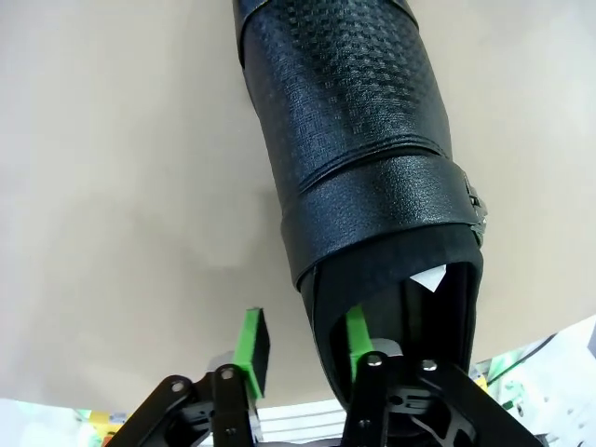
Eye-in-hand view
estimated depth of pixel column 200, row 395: 9.7 centimeters
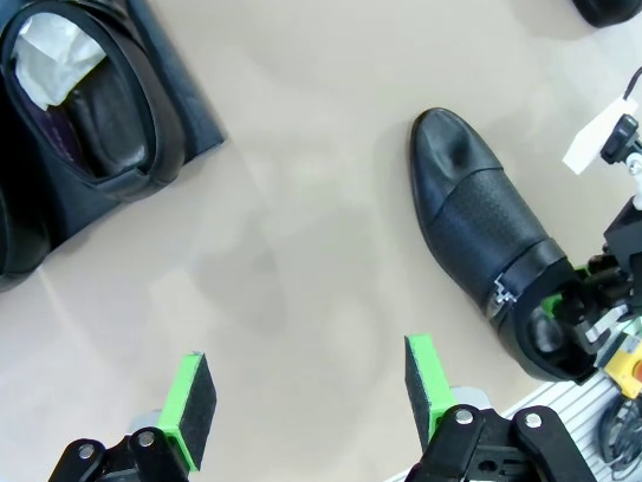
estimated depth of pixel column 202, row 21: 34.2 centimeters
